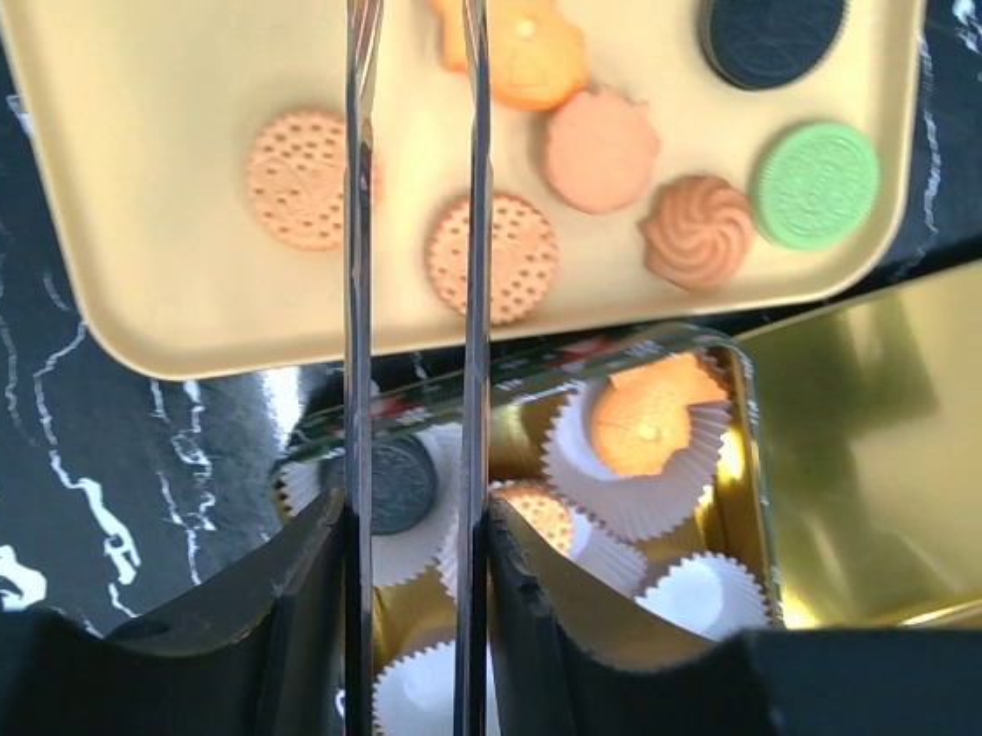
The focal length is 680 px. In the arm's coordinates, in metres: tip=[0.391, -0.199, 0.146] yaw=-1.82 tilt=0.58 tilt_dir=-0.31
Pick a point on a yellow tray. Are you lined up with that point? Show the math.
Yellow tray: pixel (150, 95)
Going straight down, the gripper lands at: (410, 403)
Offset right in the picture ≈ -0.093 m
Offset up in the picture ≈ 0.104 m
Picture right, in the arm's axes = (cos(yaw), sin(yaw)) = (cos(-1.82), sin(-1.82)) = (-0.247, -0.969)
Picture up, in the arm's axes = (-sin(yaw), cos(yaw)) = (0.969, -0.247)
Move = offset right × picture right + offset up × picture up = -0.093 × (-0.247, -0.969) + 0.104 × (0.969, -0.247) = (0.124, 0.064) m
Goal = tip + move = (0.391, -0.199) + (0.124, 0.064) = (0.515, -0.135) m
Distance to move = √(0.124² + 0.064²) = 0.140 m
Lined up (within 0.02 m)? 0.140 ≥ 0.02, so no
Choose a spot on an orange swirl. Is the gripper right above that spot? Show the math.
Orange swirl: pixel (696, 231)
Going straight down, the gripper lands at: (410, 403)
Offset right in the picture ≈ 0.105 m
Offset up in the picture ≈ 0.060 m
Picture right, in the arm's axes = (cos(yaw), sin(yaw)) = (cos(-1.82), sin(-1.82)) = (-0.247, -0.969)
Picture up, in the arm's axes = (-sin(yaw), cos(yaw)) = (0.969, -0.247)
Move = offset right × picture right + offset up × picture up = 0.105 × (-0.247, -0.969) + 0.060 × (0.969, -0.247) = (0.032, -0.117) m
Goal = tip + move = (0.391, -0.199) + (0.032, -0.117) = (0.423, -0.316) m
Distance to move = √(0.032² + (-0.117)²) = 0.121 m
Lined up (within 0.02 m)? 0.121 ≥ 0.02, so no
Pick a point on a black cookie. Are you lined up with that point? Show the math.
Black cookie: pixel (763, 44)
Going straight down, the gripper lands at: (410, 403)
Offset right in the picture ≈ 0.121 m
Offset up in the picture ≈ 0.122 m
Picture right, in the arm's axes = (cos(yaw), sin(yaw)) = (cos(-1.82), sin(-1.82)) = (-0.247, -0.969)
Picture up, in the arm's axes = (-sin(yaw), cos(yaw)) = (0.969, -0.247)
Move = offset right × picture right + offset up × picture up = 0.121 × (-0.247, -0.969) + 0.122 × (0.969, -0.247) = (0.088, -0.147) m
Goal = tip + move = (0.391, -0.199) + (0.088, -0.147) = (0.479, -0.346) m
Distance to move = √(0.088² + (-0.147)²) = 0.171 m
Lined up (within 0.02 m)? 0.171 ≥ 0.02, so no
